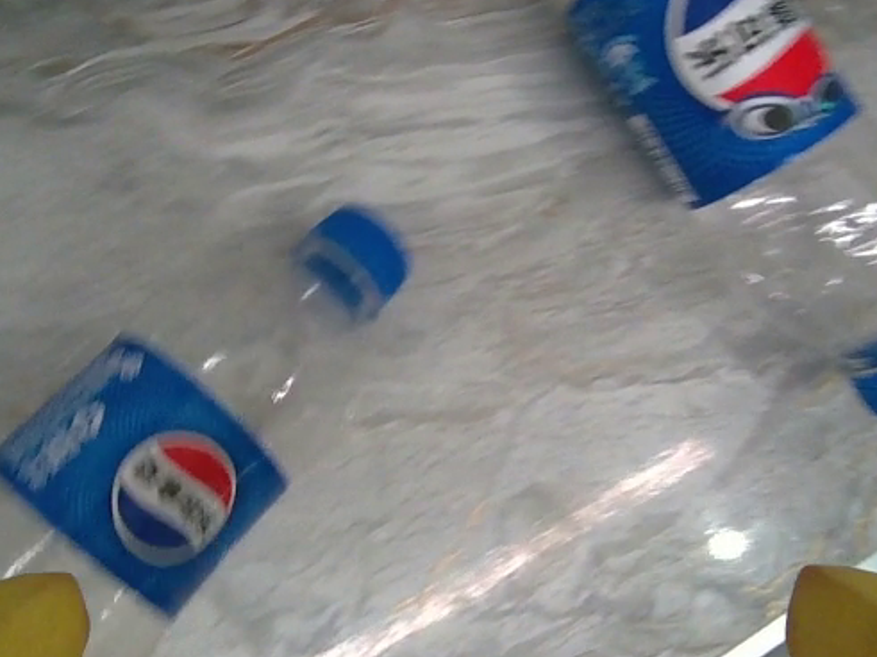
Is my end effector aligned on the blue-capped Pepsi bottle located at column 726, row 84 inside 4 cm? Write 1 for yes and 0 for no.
0
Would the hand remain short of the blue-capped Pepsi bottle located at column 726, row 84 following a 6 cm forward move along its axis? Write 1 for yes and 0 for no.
1
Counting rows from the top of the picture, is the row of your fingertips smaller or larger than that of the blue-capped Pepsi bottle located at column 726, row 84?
larger
